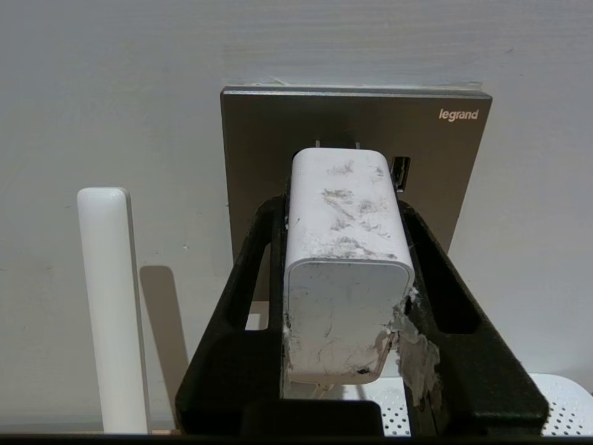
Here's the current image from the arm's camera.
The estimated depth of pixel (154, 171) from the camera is 143 mm.
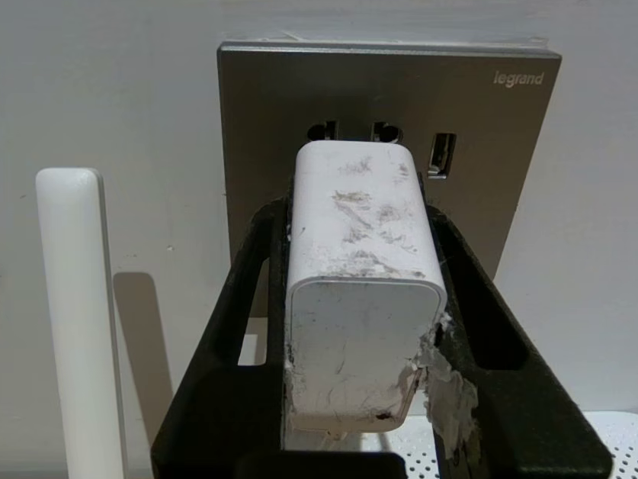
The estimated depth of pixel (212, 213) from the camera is 150 mm.
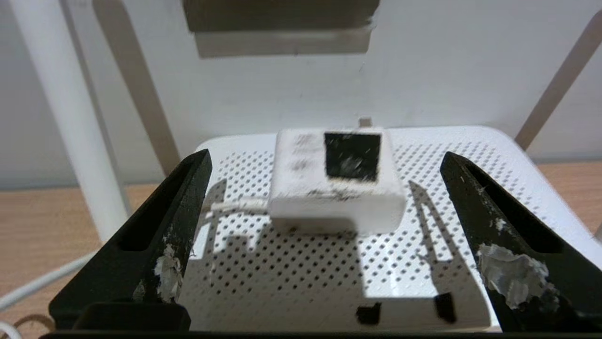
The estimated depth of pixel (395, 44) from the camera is 159 mm.
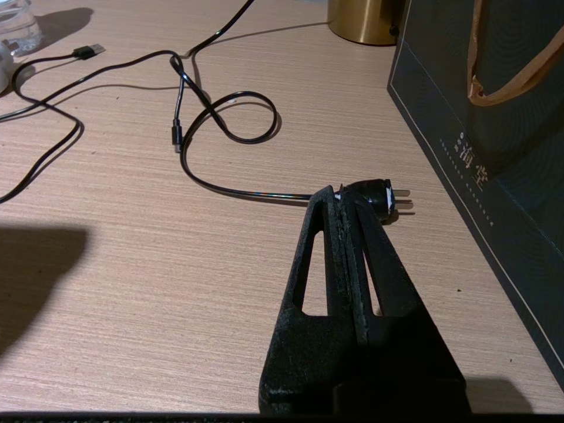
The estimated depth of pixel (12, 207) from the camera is 321 mm.
